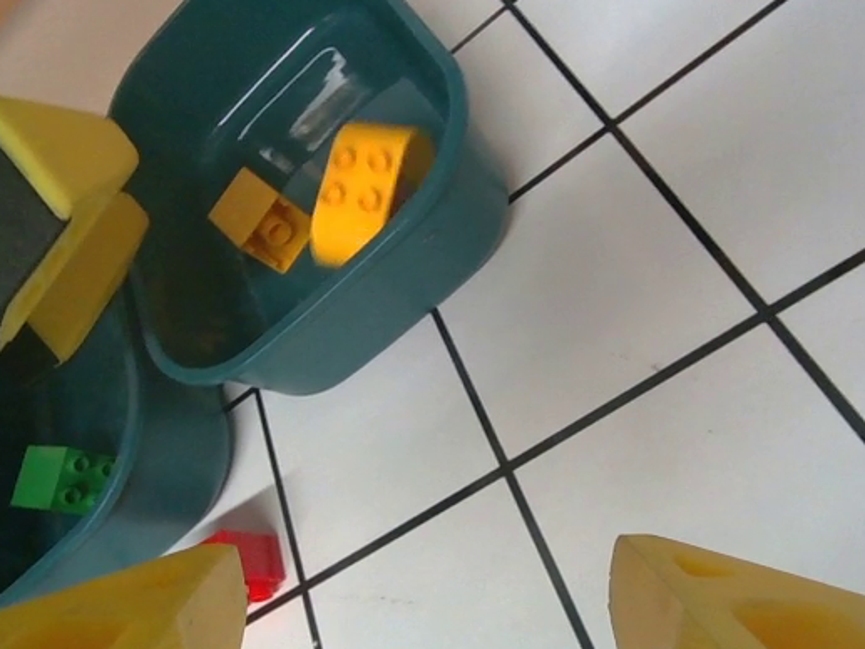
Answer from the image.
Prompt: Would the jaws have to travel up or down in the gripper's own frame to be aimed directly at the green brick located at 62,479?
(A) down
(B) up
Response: (A) down

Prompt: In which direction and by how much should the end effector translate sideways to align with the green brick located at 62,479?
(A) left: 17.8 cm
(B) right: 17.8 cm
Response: (A) left: 17.8 cm

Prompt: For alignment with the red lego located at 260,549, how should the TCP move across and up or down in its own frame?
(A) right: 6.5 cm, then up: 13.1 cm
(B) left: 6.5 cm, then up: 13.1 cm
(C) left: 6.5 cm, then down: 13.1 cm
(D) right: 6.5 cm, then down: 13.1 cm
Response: (C) left: 6.5 cm, then down: 13.1 cm

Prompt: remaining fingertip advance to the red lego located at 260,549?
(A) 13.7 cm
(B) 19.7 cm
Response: (A) 13.7 cm

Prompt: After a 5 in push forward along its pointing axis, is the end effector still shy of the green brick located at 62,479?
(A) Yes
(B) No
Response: (A) Yes

